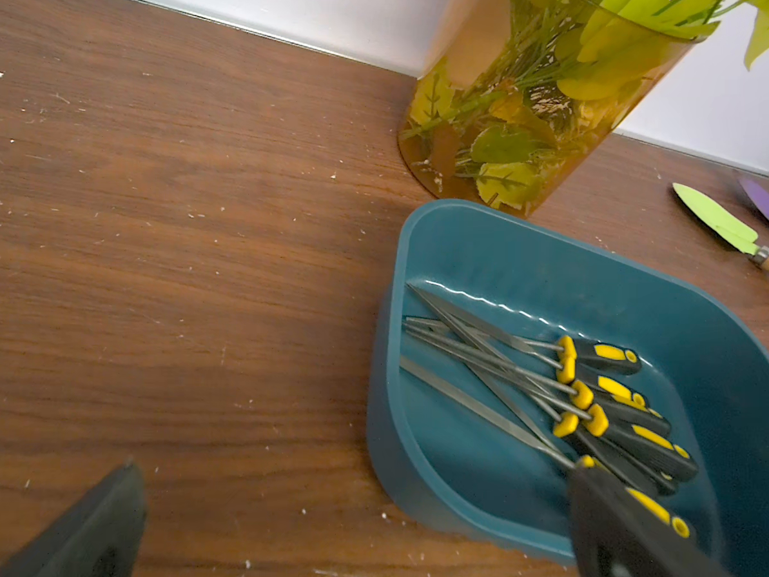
Can you tell me how I should move the hand, sideways, vertically and forward or back, to get to the dark teal storage box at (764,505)?
A) left: 9 inches, up: 6 inches, forward: 3 inches B) right: 9 inches, up: 6 inches, forward: 3 inches C) left: 9 inches, down: 6 inches, forward: 3 inches D) right: 9 inches, down: 6 inches, forward: 3 inches

D)

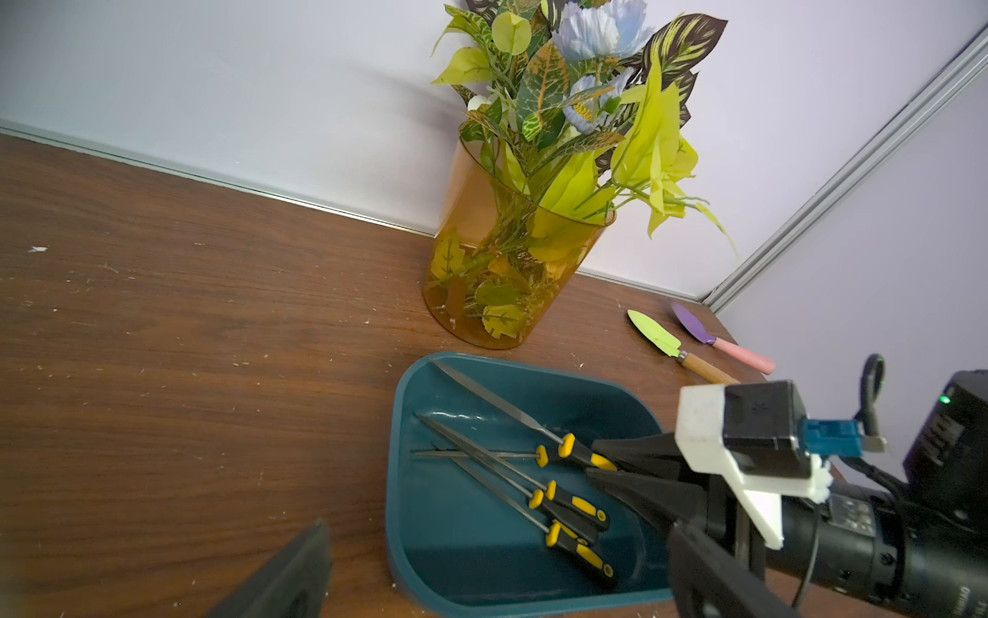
Can you tell me how I should move the hand, sideways, vertically and forward or back, to get to the amber vase? A rough figure will do.

right: 1 inch, up: 0 inches, forward: 10 inches

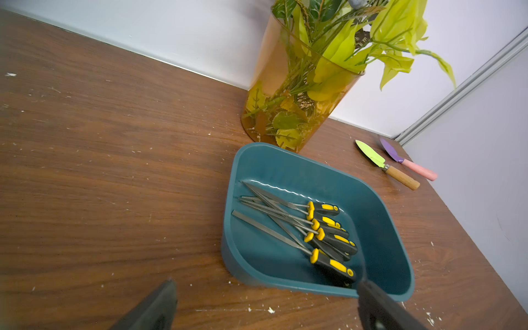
Can you tell me how I should move the hand, sideways, vertically and forward or back, to get to the amber vase?
A) right: 2 inches, up: 3 inches, forward: 10 inches B) left: 2 inches, up: 3 inches, forward: 10 inches C) left: 2 inches, down: 3 inches, forward: 10 inches D) right: 2 inches, down: 3 inches, forward: 10 inches

A)

